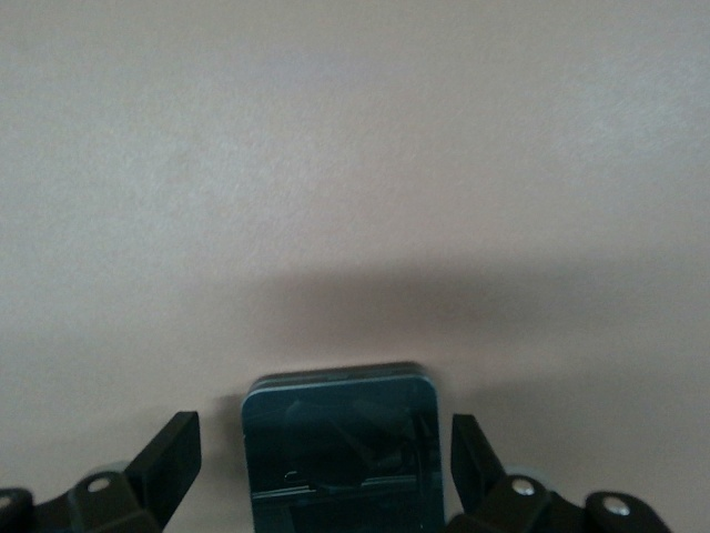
How far do you reckon the black phone located at 342,445 is from the spot at pixel 186,238?

Estimated: 96 millimetres.

Less than 70 millimetres from the camera: is that where the black phone located at 342,445 is? Answer yes or no.

No

The spot at pixel 543,322 from the spot at pixel 391,64, distance?

Around 116 millimetres.

Say the depth of the spot at pixel 391,64.

I'd say 161 millimetres.

From where this photo was taken, how far away is the spot at pixel 75,100?

Around 158 millimetres.

